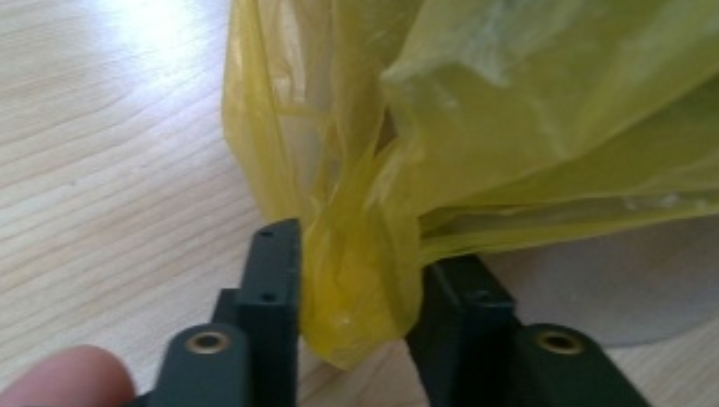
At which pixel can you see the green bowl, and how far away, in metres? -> I can't tell, because I don't see any green bowl.
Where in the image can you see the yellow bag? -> (361, 291)
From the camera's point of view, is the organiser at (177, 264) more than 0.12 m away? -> I can't tell, because I don't see any organiser.
